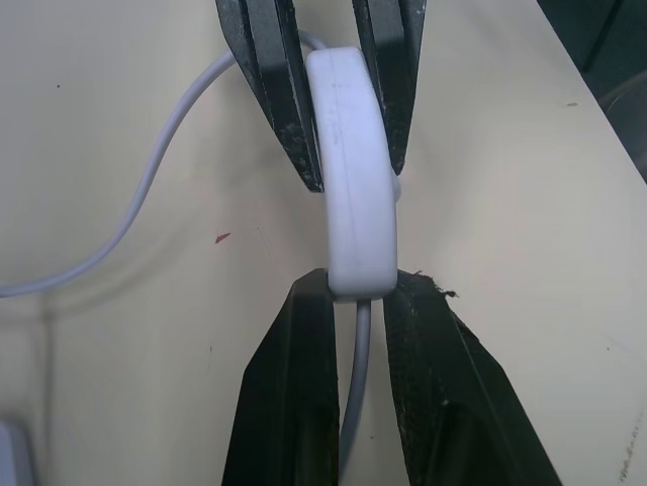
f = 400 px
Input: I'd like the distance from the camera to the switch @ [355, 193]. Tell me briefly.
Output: Roughly 7.6 centimeters.
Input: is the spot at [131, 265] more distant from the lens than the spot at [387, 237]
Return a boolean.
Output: True
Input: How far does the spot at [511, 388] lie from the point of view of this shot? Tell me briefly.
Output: Around 6.3 centimeters.
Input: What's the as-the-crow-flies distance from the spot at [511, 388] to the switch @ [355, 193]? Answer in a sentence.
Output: I get 4.2 centimeters.
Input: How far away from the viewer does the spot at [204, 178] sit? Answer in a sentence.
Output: It's about 18.5 centimeters away.
